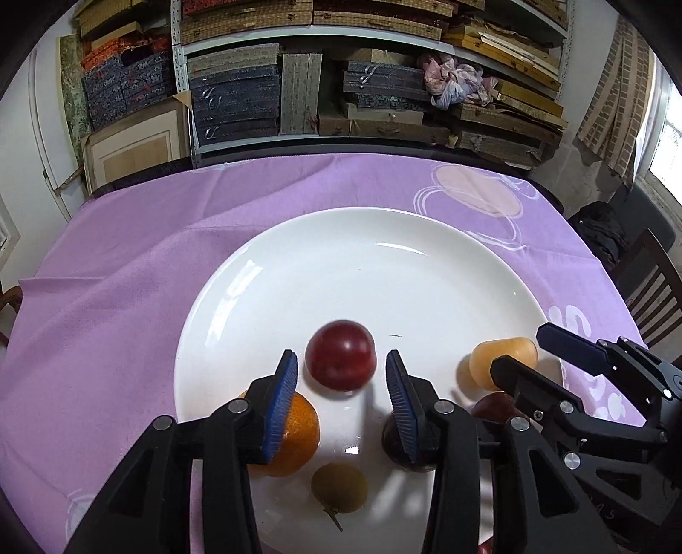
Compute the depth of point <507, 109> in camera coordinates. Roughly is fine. 824 millimeters
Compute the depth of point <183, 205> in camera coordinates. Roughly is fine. 284 millimeters
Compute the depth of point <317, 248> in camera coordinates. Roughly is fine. 210 millimeters
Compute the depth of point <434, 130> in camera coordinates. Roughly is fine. 1014 millimeters
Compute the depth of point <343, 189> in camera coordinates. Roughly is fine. 307 millimeters
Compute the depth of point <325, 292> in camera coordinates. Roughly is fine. 198 millimeters
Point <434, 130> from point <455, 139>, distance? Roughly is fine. 107 millimeters
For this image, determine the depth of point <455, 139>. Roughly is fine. 1019 millimeters
